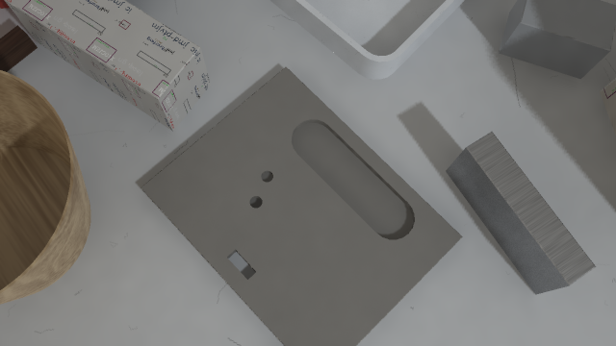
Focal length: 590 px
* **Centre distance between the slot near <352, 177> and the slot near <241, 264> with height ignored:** 4 inches
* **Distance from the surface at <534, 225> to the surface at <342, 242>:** 5 inches
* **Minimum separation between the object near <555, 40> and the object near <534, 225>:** 4 inches
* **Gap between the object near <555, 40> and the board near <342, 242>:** 5 inches
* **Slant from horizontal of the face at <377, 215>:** 0 degrees
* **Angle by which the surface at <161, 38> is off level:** 0 degrees
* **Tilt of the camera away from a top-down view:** 18 degrees
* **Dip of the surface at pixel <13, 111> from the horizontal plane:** 78 degrees
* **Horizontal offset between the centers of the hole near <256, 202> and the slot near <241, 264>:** 2 inches
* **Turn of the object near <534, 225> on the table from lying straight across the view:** 58 degrees
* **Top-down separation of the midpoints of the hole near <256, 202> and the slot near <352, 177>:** 3 inches
